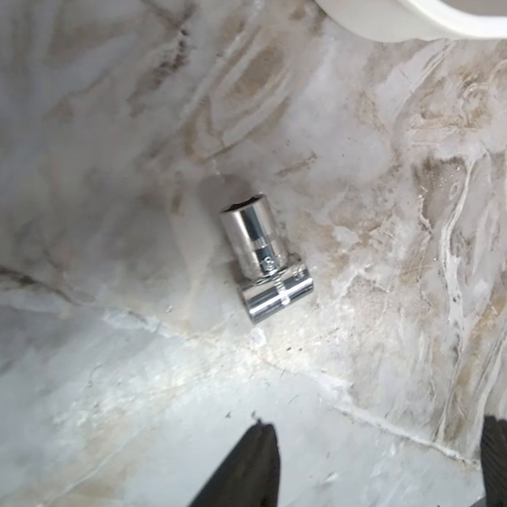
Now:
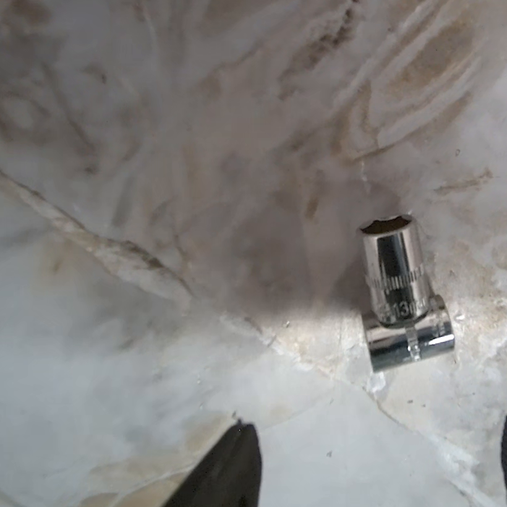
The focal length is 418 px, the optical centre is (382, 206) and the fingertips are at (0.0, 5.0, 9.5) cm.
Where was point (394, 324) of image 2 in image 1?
[263, 279]
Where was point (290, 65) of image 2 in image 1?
[137, 88]
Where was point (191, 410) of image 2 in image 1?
[85, 414]
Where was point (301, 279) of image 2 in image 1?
[177, 267]
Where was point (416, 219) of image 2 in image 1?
[266, 197]
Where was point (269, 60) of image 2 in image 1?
[116, 85]
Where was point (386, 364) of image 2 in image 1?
[263, 317]
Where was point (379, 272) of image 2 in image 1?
[244, 238]
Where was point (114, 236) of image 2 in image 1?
out of view
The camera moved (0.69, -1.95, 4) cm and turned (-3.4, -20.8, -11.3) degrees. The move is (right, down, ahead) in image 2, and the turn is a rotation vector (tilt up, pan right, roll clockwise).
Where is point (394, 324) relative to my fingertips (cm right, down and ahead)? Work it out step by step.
Match in image 1: (263, 279)
Lens distortion: small
With the camera's turn undone = (263, 279) rotated by (3.4, 20.8, 11.3) degrees = (408, 242)
Shift in y = 242 - 324 = -82 px
Pixels from centre = 242 - 206 = 36 px
Depth = (focal length * move down - pixels from centre * move ahead) / shift = (418 * (-1.95) - 36 * 4) / (-82) = (-815.1 - 144) / (-82) = -959.1 / (-82) = 11.7 cm
Right of the camera ~ 0.3 cm
Down from the camera ~ 3.1 cm
Offset = (right, down, depth) - fingertips = (0.3, 3.1, 11.7) - (0.0, 5.0, 9.5) = (0.3, -1.9, 2.2) cm
If I closed now, would that point be between the fingertips? no
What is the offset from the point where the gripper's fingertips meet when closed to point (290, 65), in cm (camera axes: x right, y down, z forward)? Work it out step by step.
Match in image 1: (137, 88)
Lens distortion: small
With the camera's turn undone = (137, 88) rotated by (3.4, 20.8, 11.3) degrees = (334, 49)
Shift in x = 334 - 290 = 44 px
Pixels from centre = 334 - 382 = -48 px
Depth = (focal length * move right - pixels from centre * move ahead) / shift = (418 * 0.69 - (-48) * 4) / 44 = (288.42 - (-192)) / 44 = 480.42 / 44 = 10.9 cm
Right of the camera ~ -2.4 cm
Down from the camera ~ -3.4 cm
Offset = (right, down, depth) - fingertips = (-2.4, -3.4, 10.9) - (0.0, 5.0, 9.5) = (-2.4, -8.4, 1.4) cm
If I closed now, would that point be between the fingertips? no
